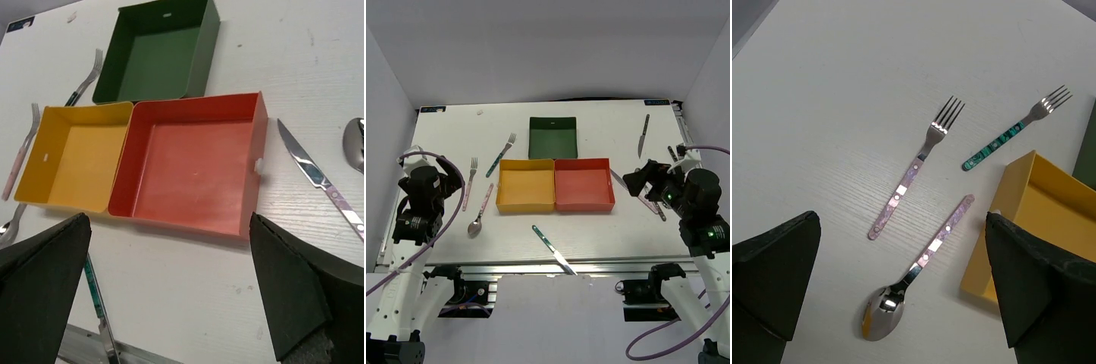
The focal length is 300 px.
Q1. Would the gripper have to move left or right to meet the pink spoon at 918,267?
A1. Right.

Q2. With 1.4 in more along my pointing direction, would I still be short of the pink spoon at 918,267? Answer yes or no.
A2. Yes.

